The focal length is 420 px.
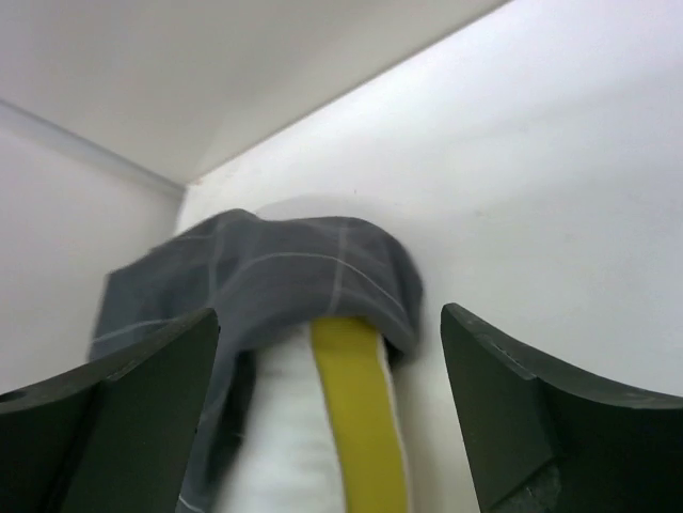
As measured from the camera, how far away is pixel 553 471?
0.229 feet

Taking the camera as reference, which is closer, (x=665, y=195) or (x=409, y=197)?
(x=665, y=195)

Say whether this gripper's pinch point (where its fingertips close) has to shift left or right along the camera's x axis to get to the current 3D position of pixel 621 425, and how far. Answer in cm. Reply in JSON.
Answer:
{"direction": "right", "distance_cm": 4.0}

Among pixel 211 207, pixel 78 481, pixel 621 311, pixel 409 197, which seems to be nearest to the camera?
pixel 78 481

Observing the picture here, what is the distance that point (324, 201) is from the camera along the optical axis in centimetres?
40.5

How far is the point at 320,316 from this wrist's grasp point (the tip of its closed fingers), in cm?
7.4

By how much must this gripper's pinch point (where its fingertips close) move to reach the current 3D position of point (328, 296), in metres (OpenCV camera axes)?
(-0.003, 0.001, 0.078)

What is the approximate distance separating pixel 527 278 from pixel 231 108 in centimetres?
42.9

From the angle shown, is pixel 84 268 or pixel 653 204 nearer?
pixel 653 204

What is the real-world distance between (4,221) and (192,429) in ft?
2.528

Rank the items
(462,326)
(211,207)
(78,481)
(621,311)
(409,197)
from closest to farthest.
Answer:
(78,481) < (462,326) < (621,311) < (409,197) < (211,207)

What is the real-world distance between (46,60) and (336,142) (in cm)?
37.6

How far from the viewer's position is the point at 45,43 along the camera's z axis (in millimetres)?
462

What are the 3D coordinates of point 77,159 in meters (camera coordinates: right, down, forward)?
(-0.483, -0.181, 0.758)

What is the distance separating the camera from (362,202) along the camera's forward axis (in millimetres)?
356

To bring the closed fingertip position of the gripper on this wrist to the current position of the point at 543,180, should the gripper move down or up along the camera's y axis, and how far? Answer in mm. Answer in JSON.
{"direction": "up", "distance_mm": 63}

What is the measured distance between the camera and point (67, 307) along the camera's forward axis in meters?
0.739

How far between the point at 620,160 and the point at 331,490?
209 mm

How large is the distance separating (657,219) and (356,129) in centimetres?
26.9

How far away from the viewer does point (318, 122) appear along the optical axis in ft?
1.523

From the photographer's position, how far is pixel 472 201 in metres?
0.268

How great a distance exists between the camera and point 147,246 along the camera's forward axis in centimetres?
83.0

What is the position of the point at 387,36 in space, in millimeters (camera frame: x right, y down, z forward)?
(38, -191, 359)

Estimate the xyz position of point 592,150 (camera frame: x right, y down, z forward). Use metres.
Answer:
(0.130, -0.057, 0.217)

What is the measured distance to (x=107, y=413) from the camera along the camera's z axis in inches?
3.15

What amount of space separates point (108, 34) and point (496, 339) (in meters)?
0.494

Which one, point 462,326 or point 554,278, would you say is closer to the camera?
point 462,326
